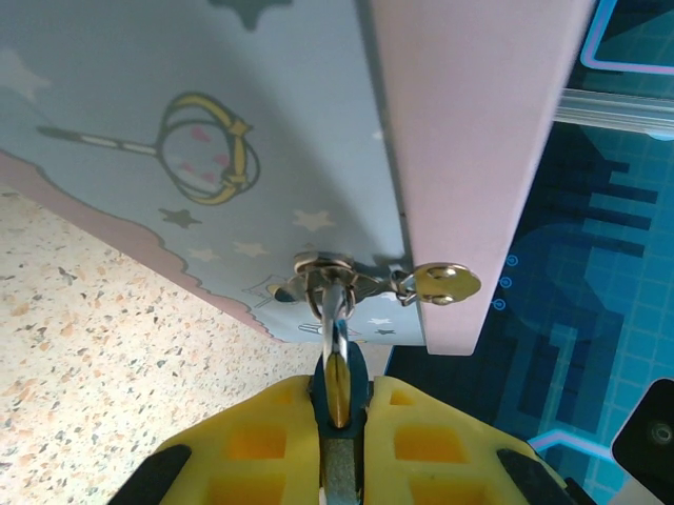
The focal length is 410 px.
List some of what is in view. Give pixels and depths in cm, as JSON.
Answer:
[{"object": "table", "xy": [95, 337], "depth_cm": 13.1}, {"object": "polished metal shackle", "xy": [335, 315], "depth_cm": 7.4}]

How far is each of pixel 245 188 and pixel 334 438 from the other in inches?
1.80

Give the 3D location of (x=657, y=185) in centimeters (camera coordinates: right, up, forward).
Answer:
(48.7, 10.1, 61.5)

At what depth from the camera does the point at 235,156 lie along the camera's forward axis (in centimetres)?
5.1

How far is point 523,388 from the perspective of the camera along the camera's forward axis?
608 millimetres

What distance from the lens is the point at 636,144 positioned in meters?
0.636

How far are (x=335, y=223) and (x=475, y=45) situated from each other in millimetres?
33

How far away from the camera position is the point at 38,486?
12.6 centimetres

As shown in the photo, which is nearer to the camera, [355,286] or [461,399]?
[355,286]

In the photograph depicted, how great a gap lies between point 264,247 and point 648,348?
27.06 inches

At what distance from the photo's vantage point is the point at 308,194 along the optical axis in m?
0.056

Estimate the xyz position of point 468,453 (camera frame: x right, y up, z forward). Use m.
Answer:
(0.021, -0.032, 0.064)

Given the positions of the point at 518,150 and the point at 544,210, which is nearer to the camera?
the point at 518,150

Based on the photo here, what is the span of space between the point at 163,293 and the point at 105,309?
2.4 centimetres

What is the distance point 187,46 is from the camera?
37 mm

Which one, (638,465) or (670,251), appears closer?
(638,465)

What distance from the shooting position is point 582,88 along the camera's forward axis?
645mm

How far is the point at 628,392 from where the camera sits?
56.7 cm
